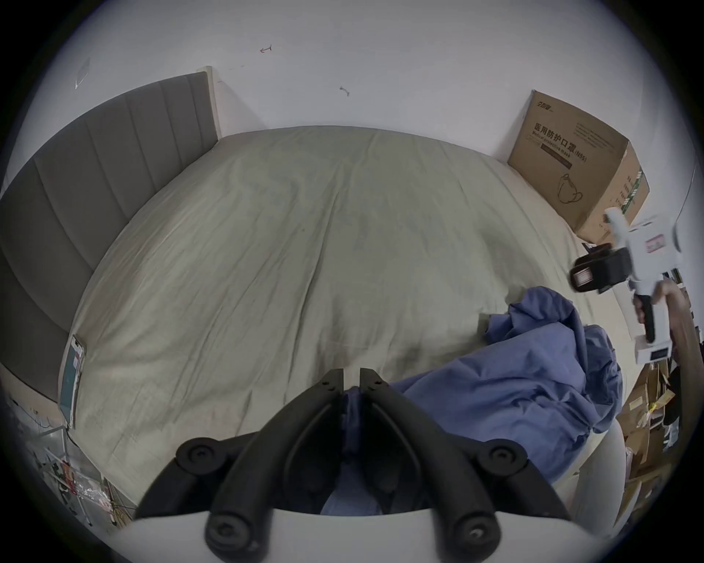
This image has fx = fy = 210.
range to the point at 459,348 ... 21 centimeters
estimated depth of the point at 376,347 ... 21 centimeters
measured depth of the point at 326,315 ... 22 centimeters
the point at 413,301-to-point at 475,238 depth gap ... 9 centimeters
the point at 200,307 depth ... 21 centimeters
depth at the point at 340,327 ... 22 centimeters
